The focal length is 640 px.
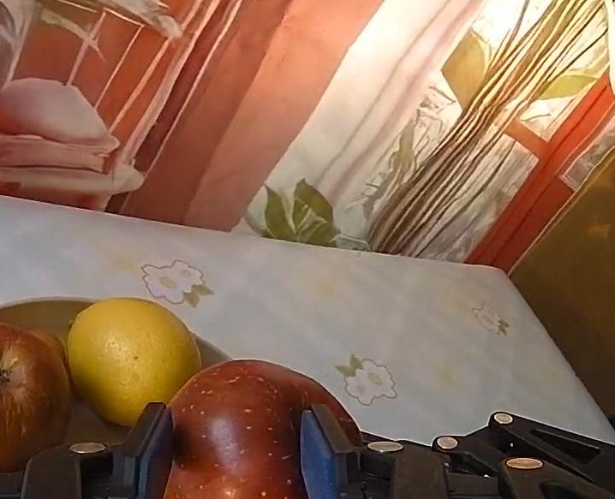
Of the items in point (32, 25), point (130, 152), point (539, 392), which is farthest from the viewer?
point (539, 392)

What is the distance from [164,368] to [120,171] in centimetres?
26.3

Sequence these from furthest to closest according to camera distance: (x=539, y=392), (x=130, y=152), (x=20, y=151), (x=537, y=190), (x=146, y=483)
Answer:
(x=537, y=190), (x=539, y=392), (x=130, y=152), (x=20, y=151), (x=146, y=483)

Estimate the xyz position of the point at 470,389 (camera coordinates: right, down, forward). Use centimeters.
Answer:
(12.2, 10.2, 45.6)

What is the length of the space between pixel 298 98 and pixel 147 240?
184 millimetres

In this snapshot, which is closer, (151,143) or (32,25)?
(32,25)

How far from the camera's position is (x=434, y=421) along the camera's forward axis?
1.336 feet

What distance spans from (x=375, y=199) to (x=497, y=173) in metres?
0.136

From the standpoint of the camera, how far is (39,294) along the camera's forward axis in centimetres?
31.0

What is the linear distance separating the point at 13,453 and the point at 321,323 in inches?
9.95

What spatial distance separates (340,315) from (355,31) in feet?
0.707

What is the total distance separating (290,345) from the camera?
0.387 m

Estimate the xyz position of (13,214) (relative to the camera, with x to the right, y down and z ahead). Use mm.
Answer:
(-170, -21, 345)

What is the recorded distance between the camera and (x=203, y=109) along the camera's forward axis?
1.553ft

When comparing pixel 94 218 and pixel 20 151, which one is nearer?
pixel 94 218

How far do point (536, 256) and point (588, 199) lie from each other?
9.9 centimetres

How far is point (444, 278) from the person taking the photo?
567 millimetres

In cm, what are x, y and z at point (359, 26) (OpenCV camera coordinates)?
(4.2, -17.1, 47.1)

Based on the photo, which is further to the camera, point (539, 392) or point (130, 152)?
point (539, 392)

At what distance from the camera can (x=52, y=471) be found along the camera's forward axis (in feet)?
0.289

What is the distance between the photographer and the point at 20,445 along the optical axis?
0.640 ft

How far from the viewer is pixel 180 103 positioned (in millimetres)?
457

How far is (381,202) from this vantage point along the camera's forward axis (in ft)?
2.056
